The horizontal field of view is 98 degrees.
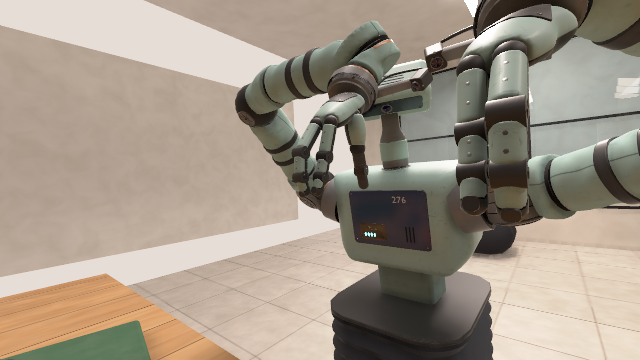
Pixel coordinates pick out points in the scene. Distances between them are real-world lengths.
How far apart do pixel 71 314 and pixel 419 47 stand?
5.476 metres

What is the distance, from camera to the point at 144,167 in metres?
5.404

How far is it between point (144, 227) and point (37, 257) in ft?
4.833

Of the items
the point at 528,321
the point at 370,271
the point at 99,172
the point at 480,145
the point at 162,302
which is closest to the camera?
the point at 480,145

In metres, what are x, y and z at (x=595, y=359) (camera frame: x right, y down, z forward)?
(1.690, 1.101, 1.722)

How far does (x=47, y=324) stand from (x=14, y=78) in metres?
5.467

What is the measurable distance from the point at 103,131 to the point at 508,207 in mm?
6243

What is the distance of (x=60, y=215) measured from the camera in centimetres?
446.5

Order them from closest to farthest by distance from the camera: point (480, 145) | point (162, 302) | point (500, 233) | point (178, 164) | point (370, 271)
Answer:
point (480, 145), point (162, 302), point (370, 271), point (500, 233), point (178, 164)

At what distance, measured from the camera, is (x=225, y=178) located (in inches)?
264.90

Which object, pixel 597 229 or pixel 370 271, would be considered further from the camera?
pixel 597 229

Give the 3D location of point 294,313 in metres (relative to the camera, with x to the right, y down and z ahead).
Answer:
(-0.226, 1.185, 2.491)

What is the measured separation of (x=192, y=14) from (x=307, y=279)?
12.069 ft

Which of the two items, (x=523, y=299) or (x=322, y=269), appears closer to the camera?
(x=523, y=299)

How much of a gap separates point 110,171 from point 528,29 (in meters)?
6.178

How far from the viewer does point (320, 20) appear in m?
3.925

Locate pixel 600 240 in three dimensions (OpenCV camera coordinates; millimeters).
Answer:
(4098, 884, 4100)

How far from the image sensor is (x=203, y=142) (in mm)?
6334

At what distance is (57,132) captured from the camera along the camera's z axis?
447.0 cm

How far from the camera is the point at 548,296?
2.605 metres

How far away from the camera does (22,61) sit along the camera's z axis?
13.776 feet

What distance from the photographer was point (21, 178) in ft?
13.620
